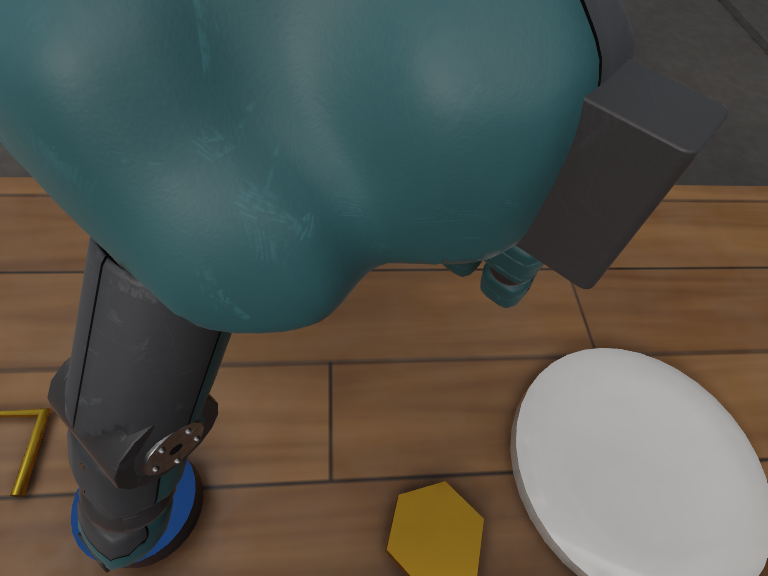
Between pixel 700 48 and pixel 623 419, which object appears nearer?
pixel 623 419

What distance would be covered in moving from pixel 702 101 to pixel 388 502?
31.7cm

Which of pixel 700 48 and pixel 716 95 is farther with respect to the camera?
pixel 700 48

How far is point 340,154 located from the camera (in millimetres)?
72

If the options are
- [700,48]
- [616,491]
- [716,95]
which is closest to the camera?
[616,491]

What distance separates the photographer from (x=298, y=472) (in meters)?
0.336

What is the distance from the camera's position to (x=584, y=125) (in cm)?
6.6

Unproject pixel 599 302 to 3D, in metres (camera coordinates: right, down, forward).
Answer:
(0.195, 0.013, 0.438)

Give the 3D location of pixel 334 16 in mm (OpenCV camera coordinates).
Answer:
(-6, -36, 64)

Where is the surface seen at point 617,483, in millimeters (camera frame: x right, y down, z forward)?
(159, 133, 331)

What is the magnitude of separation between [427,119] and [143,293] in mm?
68

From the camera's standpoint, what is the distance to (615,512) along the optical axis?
1.048ft

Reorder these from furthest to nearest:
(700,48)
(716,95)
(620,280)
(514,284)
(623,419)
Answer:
(700,48) → (716,95) → (620,280) → (623,419) → (514,284)

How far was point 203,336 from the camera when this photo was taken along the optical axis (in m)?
0.110

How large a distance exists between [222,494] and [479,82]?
333 millimetres

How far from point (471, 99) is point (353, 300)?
14.23 inches

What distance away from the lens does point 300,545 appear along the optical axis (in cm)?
31.2

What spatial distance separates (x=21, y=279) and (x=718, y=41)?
3.137 m

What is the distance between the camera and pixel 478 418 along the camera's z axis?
36.8 cm

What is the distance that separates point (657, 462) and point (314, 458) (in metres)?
0.242

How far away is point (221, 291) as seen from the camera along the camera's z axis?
0.074 metres

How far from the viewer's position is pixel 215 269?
0.235 ft

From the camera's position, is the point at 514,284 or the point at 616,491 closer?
the point at 514,284
